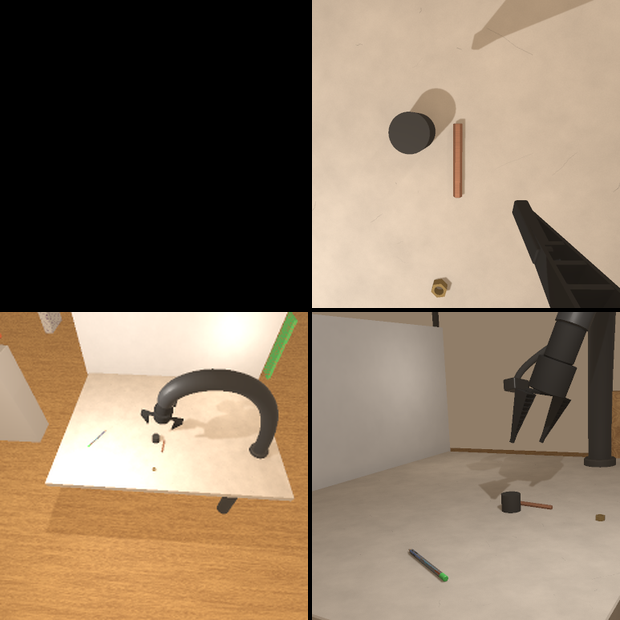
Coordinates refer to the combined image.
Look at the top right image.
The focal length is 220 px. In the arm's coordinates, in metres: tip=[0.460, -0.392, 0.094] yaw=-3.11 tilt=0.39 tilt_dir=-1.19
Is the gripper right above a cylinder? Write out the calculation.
Cylinder: pixel (411, 132)
Spot straight below the gripper: (437, 158)
Error right in the picture ≈ -0.019 m
Error up in the picture ≈ 0.030 m
Picture right, in the arm's axes = (cos(yaw), sin(yaw)) = (cos(-3.11), sin(-3.11)) = (-1.000, -0.032)
Picture up, in the arm's axes = (-sin(yaw), cos(yaw)) = (0.032, -1.000)
Move = error right * picture right + error up * picture up = -0.019 * (-1.000, -0.032) + 0.030 * (0.032, -1.000) = (0.020, -0.029) m
Goal = tip + move = (0.460, -0.392) + (0.020, -0.029) = (0.480, -0.421) m
Length of the move = sqrt(0.020^2 + (-0.029)^2) = 0.035 m
Lined up (within 0.02 m)? 0.035 >= 0.02, so no
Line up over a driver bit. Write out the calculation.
Driver bit: pixel (457, 159)
Spot straight below the gripper: (437, 158)
Error right in the picture ≈ 0.021 m
Error up in the picture ≈ 0.000 m
Picture right, in the arm's axes = (cos(yaw), sin(yaw)) = (cos(-3.11), sin(-3.11)) = (-1.000, -0.032)
Picture up, in the arm's axes = (-sin(yaw), cos(yaw)) = (0.032, -1.000)
Move = error right * picture right + error up * picture up = 0.021 * (-1.000, -0.032) + 0.000 * (0.032, -1.000) = (-0.021, -0.001) m
Goal = tip + move = (0.460, -0.392) + (-0.021, -0.001) = (0.439, -0.393) m
Length of the move = sqrt((-0.021)^2 + (-0.001)^2) = 0.021 m
Lined up before the move (within 0.02 m)? 0.021 >= 0.02, so no
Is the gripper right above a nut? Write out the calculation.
Nut: pixel (438, 291)
Spot straight below the gripper: (437, 158)
Error right in the picture ≈ 0.000 m
Error up in the picture ≈ -0.154 m
Picture right, in the arm's axes = (cos(yaw), sin(yaw)) = (cos(-3.11), sin(-3.11)) = (-1.000, -0.032)
Picture up, in the arm's axes = (-sin(yaw), cos(yaw)) = (0.032, -1.000)
Move = error right * picture right + error up * picture up = 0.000 * (-1.000, -0.032) + (-0.154) * (0.032, -1.000) = (-0.005, 0.154) m
Goal = tip + move = (0.460, -0.392) + (-0.005, 0.154) = (0.455, -0.238) m
Length of the move = sqrt((-0.005)^2 + 0.154^2) = 0.154 m
Lined up (within 0.02 m)? 0.154 >= 0.02, so no
